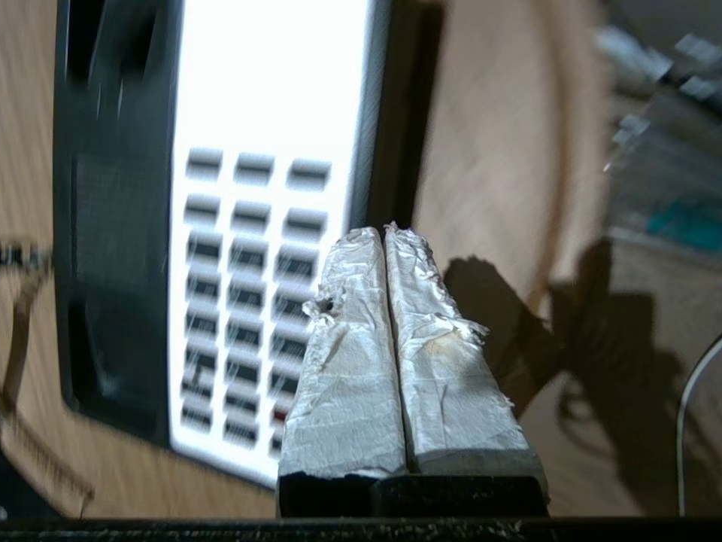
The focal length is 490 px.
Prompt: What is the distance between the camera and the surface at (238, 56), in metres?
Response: Around 0.17m

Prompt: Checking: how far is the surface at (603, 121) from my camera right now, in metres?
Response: Around 0.17m

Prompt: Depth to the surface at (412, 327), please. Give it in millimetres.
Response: Around 92mm

